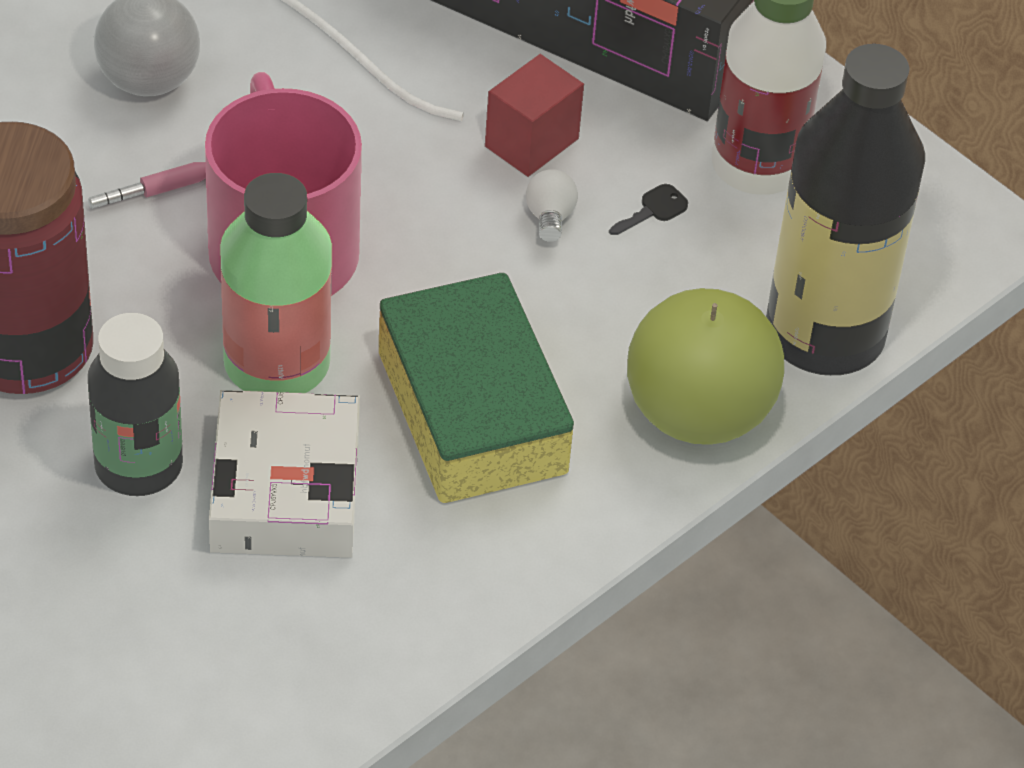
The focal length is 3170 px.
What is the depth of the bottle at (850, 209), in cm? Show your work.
Physical size ~ 6.1 cm
Endpoints: (787, 196), (911, 222)
Size in the image = sqrt((911 - 787)**2 + (222 - 196)**2) = 127 px
Distance = focal length * physical size / size in the image = 3170 * 6.1 / 127 = 152.3 cm
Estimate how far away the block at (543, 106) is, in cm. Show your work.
Physical size ~ 6.3 cm
Endpoints: (488, 148), (579, 80)
Size in the image = sqrt((579 - 488)**2 + (148 - 80)**2) = 114 px
Distance = focal length * physical size / size in the image = 3170 * 6.3 / 114 = 175.2 cm
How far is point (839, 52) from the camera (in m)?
2.223
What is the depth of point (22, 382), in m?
1.561
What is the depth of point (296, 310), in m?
1.533
